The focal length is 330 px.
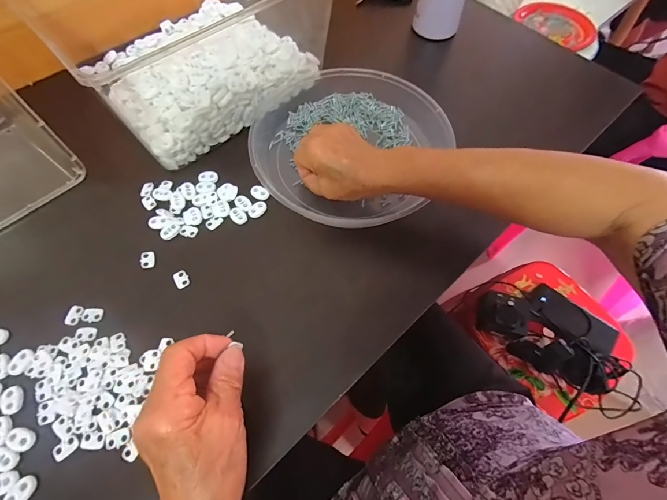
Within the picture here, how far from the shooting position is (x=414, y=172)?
29.6cm

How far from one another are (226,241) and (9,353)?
0.22 meters

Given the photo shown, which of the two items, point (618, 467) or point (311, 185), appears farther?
point (311, 185)

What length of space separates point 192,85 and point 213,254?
193 millimetres

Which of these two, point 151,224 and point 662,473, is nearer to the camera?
point 662,473

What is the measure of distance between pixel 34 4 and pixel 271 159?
0.39 m

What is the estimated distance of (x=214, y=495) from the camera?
19.0 centimetres

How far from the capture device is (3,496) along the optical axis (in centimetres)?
25.3

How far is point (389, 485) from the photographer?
12.62 inches

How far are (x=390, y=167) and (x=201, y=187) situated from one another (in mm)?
223

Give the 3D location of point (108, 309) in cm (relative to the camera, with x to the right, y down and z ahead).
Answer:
(-22.2, 5.9, 32.5)

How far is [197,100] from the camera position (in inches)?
14.49

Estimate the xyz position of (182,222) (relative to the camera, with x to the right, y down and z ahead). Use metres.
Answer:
(-0.168, -0.031, 0.367)

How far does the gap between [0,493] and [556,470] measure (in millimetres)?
405

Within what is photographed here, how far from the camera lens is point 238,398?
22.7 centimetres

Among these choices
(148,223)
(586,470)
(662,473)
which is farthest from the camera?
(148,223)

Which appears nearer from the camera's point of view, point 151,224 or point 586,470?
point 586,470

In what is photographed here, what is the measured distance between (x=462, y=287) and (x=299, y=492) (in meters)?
1.08

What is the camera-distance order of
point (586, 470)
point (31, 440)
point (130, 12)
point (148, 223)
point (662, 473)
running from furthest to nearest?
point (130, 12) → point (148, 223) → point (31, 440) → point (586, 470) → point (662, 473)

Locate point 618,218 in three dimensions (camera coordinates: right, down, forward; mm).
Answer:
(211, -23, 244)

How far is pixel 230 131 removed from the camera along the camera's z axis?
0.42 m

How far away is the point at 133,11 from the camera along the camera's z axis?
507mm

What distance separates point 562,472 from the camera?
20.9 cm
